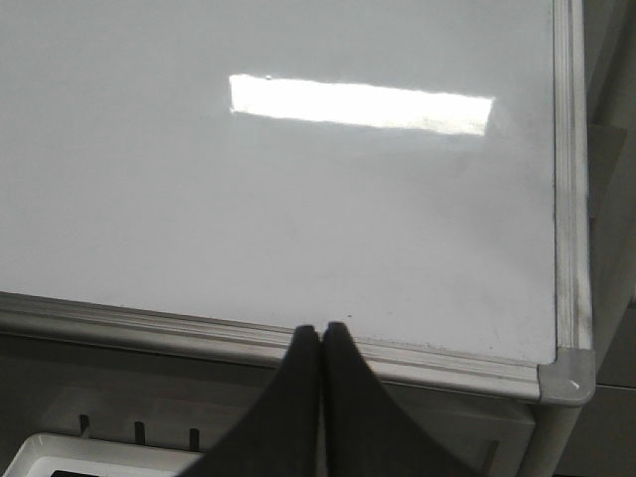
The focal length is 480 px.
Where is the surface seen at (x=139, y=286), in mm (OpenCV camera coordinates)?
(-103, 33, 275)

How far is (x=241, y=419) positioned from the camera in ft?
0.25

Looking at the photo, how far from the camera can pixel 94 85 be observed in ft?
1.00

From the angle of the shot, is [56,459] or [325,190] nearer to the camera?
[325,190]

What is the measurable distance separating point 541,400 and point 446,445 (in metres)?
0.07

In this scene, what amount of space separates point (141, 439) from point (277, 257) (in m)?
0.20

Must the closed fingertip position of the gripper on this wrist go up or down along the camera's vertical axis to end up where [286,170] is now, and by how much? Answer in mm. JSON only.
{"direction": "up", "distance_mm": 67}

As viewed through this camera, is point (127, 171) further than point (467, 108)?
No

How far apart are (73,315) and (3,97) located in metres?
0.14

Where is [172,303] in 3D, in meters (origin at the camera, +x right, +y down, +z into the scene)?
(-0.084, 0.042, 0.274)

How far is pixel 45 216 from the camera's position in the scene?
28.4 centimetres

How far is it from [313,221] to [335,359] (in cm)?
19.9

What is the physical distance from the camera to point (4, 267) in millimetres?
276

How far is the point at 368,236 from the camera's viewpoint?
290 millimetres

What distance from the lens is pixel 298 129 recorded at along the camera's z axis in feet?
1.00

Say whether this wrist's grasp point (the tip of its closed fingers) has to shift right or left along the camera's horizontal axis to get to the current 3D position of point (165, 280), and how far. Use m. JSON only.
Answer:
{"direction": "left", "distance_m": 0.089}

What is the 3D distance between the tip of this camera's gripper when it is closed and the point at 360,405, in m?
0.04

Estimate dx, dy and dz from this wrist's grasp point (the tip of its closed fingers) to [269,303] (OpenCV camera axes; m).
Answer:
(-0.030, 0.011, 0.159)

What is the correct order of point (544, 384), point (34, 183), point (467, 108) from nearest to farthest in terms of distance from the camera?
point (544, 384) → point (34, 183) → point (467, 108)

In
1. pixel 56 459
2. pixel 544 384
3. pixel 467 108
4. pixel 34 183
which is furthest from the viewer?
pixel 56 459

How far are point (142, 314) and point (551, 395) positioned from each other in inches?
8.88

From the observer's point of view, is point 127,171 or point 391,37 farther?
point 391,37

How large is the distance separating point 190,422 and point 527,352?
0.771ft

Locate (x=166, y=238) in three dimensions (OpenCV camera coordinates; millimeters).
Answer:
(-90, 6, 283)

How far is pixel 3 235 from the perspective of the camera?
0.28m

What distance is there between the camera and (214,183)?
29.3 cm

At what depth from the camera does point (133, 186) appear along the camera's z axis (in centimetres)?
29.0
